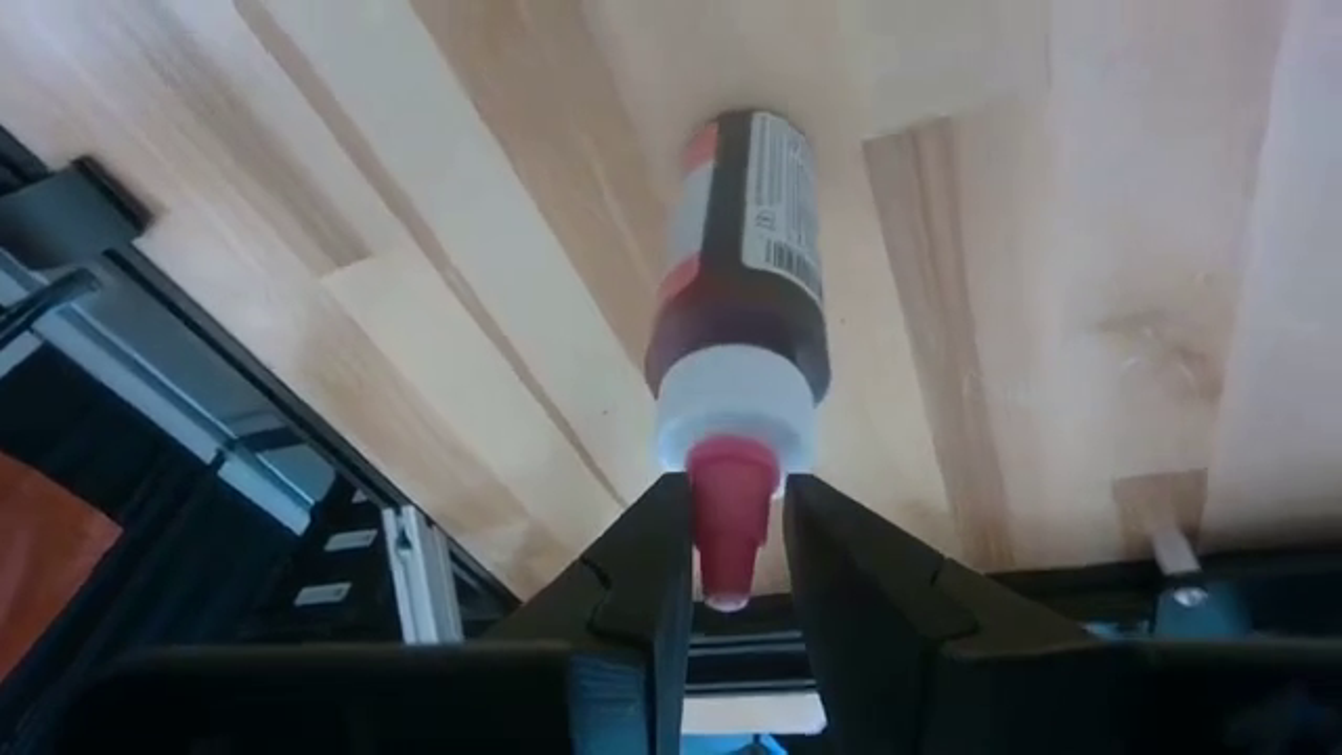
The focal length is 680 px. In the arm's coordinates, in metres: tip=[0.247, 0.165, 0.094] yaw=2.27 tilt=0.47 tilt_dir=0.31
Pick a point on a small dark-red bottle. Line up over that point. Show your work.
Small dark-red bottle: pixel (732, 250)
Going straight down, the gripper lands at: (738, 495)
Offset right in the image ≈ -0.007 m
Offset up in the image ≈ 0.018 m
Image right, in the arm's axes = (cos(yaw), sin(yaw)) = (cos(2.27), sin(2.27)) = (-0.644, 0.765)
Image up, in the arm's axes = (-sin(yaw), cos(yaw)) = (-0.765, -0.644)
Move = offset right × image right + offset up × image up = -0.007 × (-0.644, 0.765) + 0.018 × (-0.765, -0.644) = (-0.009, -0.017) m
New position = tip + move = (0.247, 0.165) + (-0.009, -0.017) = (0.238, 0.148) m
Length of the move = √((-0.009)² + (-0.017)²) = 0.019 m
Lined up before moving (within 0.02 m)? 0.019 < 0.02, so yes
